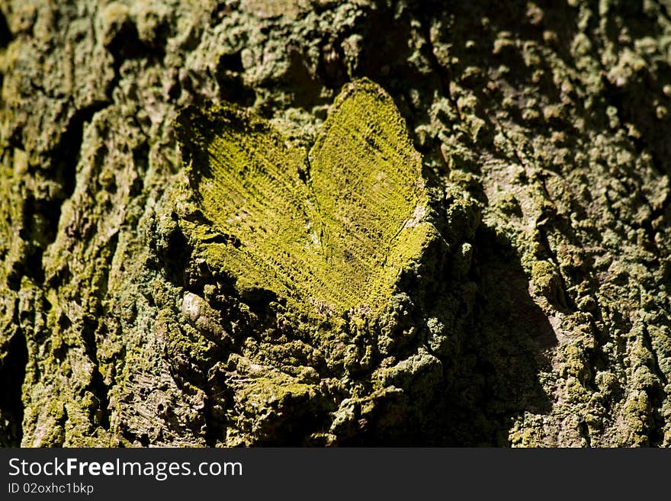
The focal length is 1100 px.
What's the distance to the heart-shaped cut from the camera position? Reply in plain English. The estimated depth of the heart-shaped cut from the camera is 337mm.
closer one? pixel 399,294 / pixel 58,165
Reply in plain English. When pixel 399,294 and pixel 58,165 are compared by distance to the camera, the closer is pixel 399,294.
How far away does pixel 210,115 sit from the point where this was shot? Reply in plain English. The distance from the camera to pixel 210,115 is 341mm.
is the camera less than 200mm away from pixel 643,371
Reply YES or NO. NO
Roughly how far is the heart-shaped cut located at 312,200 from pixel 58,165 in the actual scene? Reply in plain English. Going straight from the heart-shaped cut located at 312,200 to pixel 58,165 covers 95mm.
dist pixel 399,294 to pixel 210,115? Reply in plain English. Going straight from pixel 399,294 to pixel 210,115 covers 84mm.
